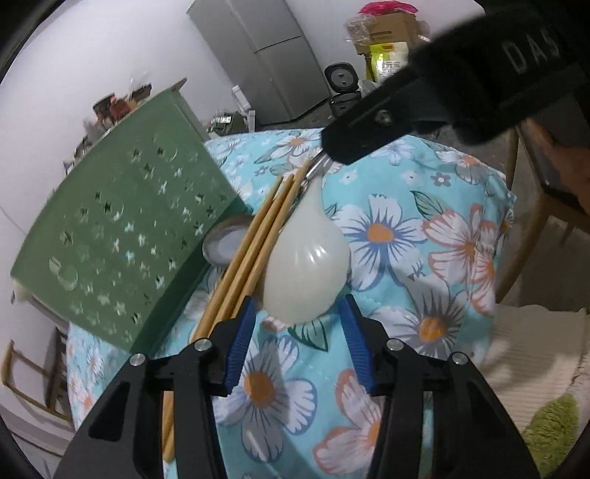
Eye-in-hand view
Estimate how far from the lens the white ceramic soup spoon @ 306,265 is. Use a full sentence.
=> The white ceramic soup spoon @ 306,265 appears at a camera distance of 0.120 meters.
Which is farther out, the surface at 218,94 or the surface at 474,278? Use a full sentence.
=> Out of the surface at 218,94 and the surface at 474,278, the one further from the camera is the surface at 218,94.
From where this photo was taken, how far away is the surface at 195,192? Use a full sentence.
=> Looking through the camera, the surface at 195,192 is about 0.164 meters away.
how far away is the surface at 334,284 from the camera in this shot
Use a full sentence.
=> From the look of it, the surface at 334,284 is 0.116 meters from the camera.
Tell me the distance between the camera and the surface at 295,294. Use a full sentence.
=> The photo places the surface at 295,294 at a depth of 0.119 meters.
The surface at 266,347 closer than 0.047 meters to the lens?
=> no
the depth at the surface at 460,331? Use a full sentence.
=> From where the picture was taken, the surface at 460,331 is about 0.085 meters away.
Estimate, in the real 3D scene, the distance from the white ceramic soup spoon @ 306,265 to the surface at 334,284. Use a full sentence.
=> distance from the white ceramic soup spoon @ 306,265 to the surface at 334,284 is roughly 0.018 meters
